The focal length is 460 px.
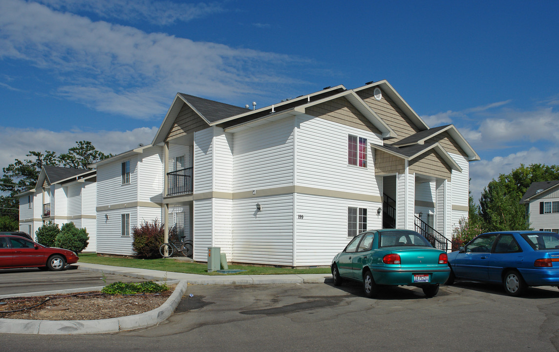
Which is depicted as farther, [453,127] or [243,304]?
[453,127]

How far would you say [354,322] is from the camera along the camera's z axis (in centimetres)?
750

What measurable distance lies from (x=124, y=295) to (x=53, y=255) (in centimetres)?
1015

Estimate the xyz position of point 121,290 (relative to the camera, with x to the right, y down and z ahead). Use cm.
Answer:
(-330, 238, 953)

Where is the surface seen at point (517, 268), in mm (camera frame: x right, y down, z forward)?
(5326, 2064, 10234)

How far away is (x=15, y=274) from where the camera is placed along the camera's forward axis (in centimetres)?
1680

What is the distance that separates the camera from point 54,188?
41.0 meters

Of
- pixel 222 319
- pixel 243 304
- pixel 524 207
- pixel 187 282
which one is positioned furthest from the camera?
pixel 524 207

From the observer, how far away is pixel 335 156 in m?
19.3

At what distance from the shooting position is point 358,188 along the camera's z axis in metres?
20.0

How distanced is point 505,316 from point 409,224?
449 inches

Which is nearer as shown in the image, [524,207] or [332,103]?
[332,103]

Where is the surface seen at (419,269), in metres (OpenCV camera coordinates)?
(2.95, 1.96, 9.62)

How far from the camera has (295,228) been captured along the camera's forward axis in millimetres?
17312

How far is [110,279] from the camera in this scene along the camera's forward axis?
14.0 meters

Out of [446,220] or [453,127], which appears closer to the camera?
[446,220]

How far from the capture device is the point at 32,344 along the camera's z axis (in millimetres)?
6031

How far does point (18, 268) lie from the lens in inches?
754

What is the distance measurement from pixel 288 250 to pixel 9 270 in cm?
1151

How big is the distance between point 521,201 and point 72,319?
5786 centimetres

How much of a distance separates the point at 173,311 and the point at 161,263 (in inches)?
455

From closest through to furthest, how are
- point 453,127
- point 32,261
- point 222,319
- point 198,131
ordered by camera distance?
point 222,319, point 32,261, point 198,131, point 453,127

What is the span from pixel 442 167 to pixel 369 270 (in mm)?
12496
